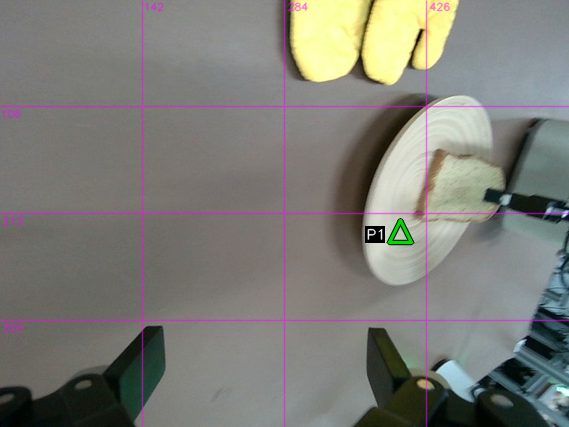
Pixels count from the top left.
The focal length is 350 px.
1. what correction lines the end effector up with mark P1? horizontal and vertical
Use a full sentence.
Lining the jaws up with mark P1 requires a translation of 19.0 cm right and 0.5 cm up.
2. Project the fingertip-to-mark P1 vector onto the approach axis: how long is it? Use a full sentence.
Depth-wise, along the approach, mark P1 lies in front of the fingers by 38.8 cm.
